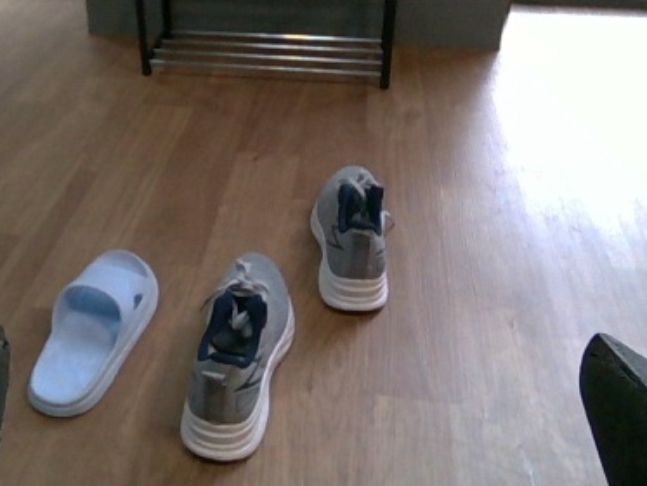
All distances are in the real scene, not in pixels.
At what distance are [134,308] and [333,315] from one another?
24.3 centimetres

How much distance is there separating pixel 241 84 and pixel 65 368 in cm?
82.8

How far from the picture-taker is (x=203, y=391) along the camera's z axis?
2.252 ft

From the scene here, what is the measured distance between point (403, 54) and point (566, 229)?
2.270ft

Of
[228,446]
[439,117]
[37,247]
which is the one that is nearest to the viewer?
[228,446]

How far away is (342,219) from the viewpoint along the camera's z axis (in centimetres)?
85.7

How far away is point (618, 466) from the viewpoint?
0.097 metres

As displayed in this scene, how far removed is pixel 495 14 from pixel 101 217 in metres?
1.009

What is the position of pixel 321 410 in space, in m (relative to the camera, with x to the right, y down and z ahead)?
(-0.004, 0.177, 0.754)

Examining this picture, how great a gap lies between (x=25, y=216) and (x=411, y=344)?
0.587m

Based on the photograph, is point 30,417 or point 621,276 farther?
point 621,276

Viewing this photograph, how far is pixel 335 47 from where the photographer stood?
5.288ft

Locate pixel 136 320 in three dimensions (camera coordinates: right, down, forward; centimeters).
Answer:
(-22.2, 9.2, 80.8)

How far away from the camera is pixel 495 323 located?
875 mm

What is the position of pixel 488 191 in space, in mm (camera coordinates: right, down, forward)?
(255, -82, 1117)

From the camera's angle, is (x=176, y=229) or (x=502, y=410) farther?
(x=176, y=229)

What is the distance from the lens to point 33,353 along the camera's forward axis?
0.785m

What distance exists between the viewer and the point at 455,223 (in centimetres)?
104.3

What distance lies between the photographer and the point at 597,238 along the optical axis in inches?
40.62

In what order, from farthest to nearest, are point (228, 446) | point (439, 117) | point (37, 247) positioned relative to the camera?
point (439, 117), point (37, 247), point (228, 446)

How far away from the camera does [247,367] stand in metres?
0.694

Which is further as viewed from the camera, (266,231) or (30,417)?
(266,231)

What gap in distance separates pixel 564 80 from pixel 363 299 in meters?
0.878
